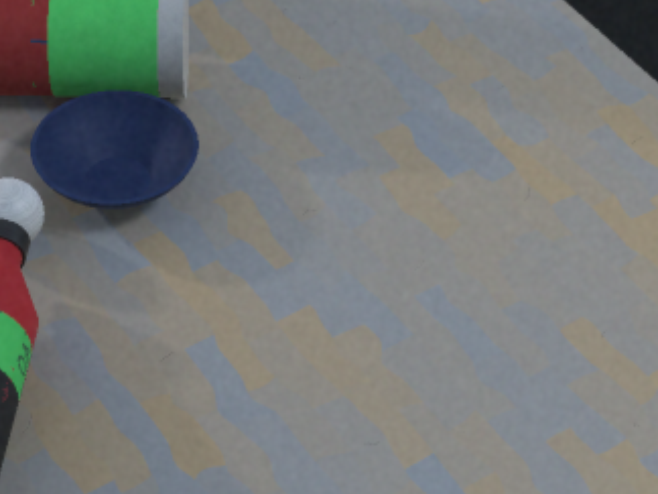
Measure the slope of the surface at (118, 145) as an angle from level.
37°
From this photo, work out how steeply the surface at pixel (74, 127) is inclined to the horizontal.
47°
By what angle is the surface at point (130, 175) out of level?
0°
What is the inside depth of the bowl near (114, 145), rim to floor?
27 millimetres
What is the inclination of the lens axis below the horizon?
46°
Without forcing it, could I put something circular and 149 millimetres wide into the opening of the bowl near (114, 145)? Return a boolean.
false
